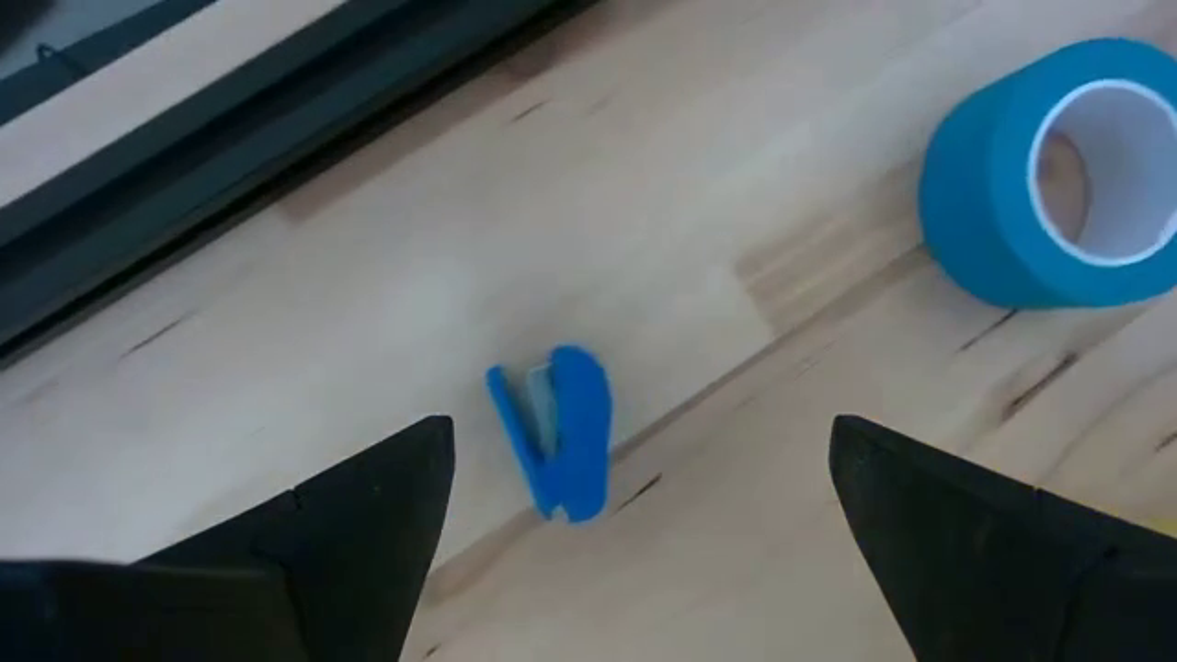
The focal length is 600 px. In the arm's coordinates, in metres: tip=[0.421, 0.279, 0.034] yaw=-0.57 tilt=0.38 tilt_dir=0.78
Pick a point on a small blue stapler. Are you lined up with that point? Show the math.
Small blue stapler: pixel (561, 433)
Going straight down, the gripper lands at: (620, 416)
Offset right in the picture ≈ -0.015 m
Offset up in the picture ≈ -0.001 m
Picture right, in the arm's axes = (cos(yaw), sin(yaw)) = (cos(-0.57), sin(-0.57)) = (0.842, -0.540)
Picture up, in the arm's axes = (-sin(yaw), cos(yaw)) = (0.540, 0.842)
Move = offset right * picture right + offset up * picture up = -0.015 * (0.842, -0.540) + (-0.001) * (0.540, 0.842) = (-0.013, 0.007) m
Goal = tip + move = (0.421, 0.279) + (-0.013, 0.007) = (0.408, 0.286) m
Distance to move = sqrt((-0.013)^2 + 0.007^2) = 0.015 m
Lined up (within 0.02 m)? 0.015 < 0.02, so yes
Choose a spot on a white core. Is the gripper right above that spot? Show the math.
White core: pixel (1065, 177)
Going straight down, the gripper lands at: (620, 416)
Offset right in the picture ≈ 0.122 m
Offset up in the picture ≈ 0.062 m
Picture right, in the arm's axes = (cos(yaw), sin(yaw)) = (cos(-0.57), sin(-0.57)) = (0.842, -0.540)
Picture up, in the arm's axes = (-sin(yaw), cos(yaw)) = (0.540, 0.842)
Move = offset right * picture right + offset up * picture up = 0.122 * (0.842, -0.540) + 0.062 * (0.540, 0.842) = (0.136, -0.014) m
Goal = tip + move = (0.421, 0.279) + (0.136, -0.014) = (0.557, 0.265) m
Distance to move = sqrt(0.136^2 + (-0.014)^2) = 0.137 m
Lined up (within 0.02 m)? 0.137 >= 0.02, so no
